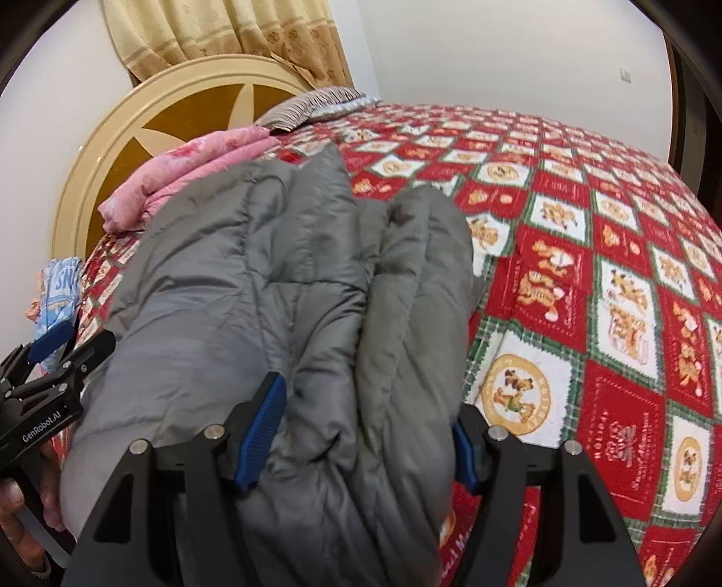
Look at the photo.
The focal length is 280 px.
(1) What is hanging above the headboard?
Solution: A curtain is hanging above the headboard.
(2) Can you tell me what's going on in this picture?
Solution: Black grippers with blue pads are handling a puffy, quilted garment in front of a bed with a patchwork-style teddy bear bedspread, and a person's hand is partly visible at the left edge.
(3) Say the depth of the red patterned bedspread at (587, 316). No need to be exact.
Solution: 7 in
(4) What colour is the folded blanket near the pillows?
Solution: The folded blanket is pink.
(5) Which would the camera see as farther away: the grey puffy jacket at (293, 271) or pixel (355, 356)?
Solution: The grey puffy jacket at (293, 271)
